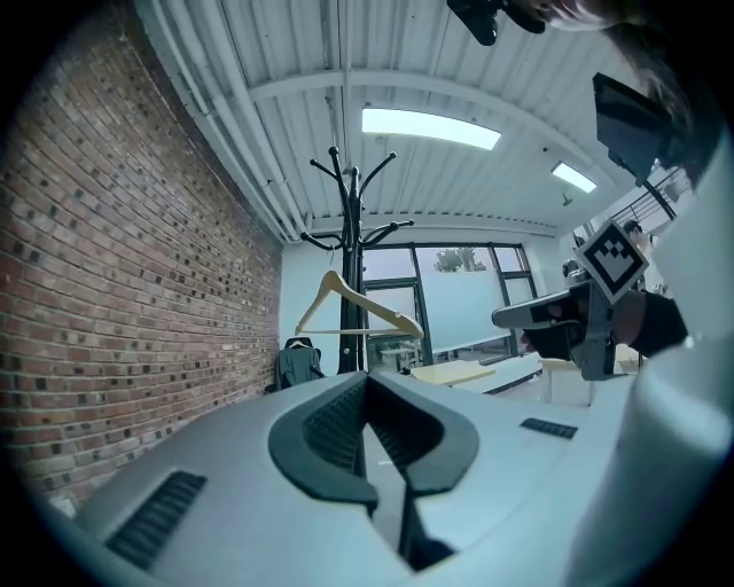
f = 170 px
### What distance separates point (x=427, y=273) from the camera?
2.59 m

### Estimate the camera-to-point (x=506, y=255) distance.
2.81 m

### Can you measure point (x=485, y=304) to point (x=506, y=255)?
1.23 m

